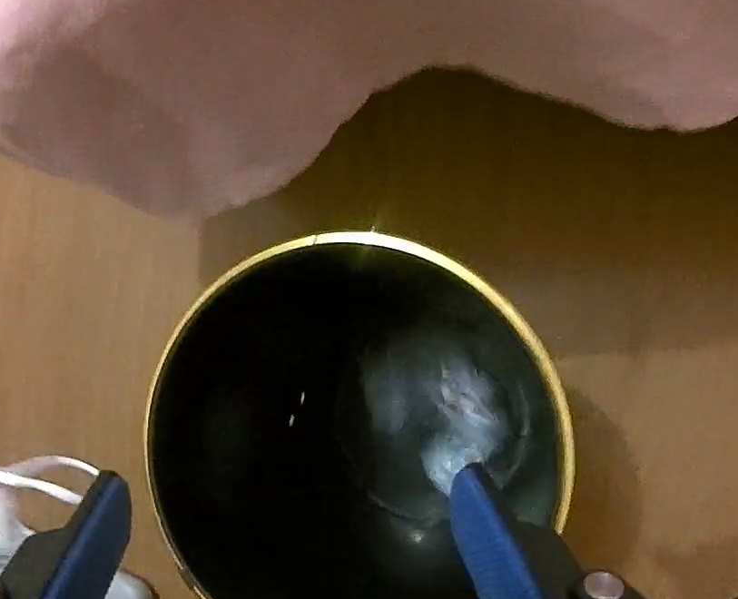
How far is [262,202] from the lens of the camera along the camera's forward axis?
1.916 feet

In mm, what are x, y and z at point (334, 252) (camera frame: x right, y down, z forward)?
(-19, -26, 310)

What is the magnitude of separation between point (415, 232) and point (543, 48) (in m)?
0.328

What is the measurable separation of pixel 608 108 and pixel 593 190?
261 millimetres

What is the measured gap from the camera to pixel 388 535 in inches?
17.57

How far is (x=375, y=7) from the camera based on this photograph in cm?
18.6

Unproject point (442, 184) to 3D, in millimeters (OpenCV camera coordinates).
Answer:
(72, -110, 528)

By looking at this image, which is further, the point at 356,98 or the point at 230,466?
the point at 230,466

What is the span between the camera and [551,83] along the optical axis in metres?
0.236

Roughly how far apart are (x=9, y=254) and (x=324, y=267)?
25.16 inches

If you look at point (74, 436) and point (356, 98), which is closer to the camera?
point (356, 98)

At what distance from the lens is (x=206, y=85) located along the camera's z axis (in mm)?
217

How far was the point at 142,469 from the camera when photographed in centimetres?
59.5

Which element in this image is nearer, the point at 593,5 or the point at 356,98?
the point at 593,5

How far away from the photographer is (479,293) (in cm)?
26.6

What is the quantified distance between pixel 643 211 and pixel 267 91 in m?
0.380

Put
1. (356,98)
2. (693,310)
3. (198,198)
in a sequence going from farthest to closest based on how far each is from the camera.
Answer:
(693,310) > (198,198) > (356,98)

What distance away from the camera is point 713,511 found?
0.415 m

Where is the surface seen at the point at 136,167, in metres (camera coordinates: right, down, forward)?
(-0.124, -0.074, 0.278)

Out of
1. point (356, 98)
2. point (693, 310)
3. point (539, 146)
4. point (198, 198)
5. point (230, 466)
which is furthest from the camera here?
point (539, 146)

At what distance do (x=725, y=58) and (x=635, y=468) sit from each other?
367mm

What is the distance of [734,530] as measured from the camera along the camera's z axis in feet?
1.331

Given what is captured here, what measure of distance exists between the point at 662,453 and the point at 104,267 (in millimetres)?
657
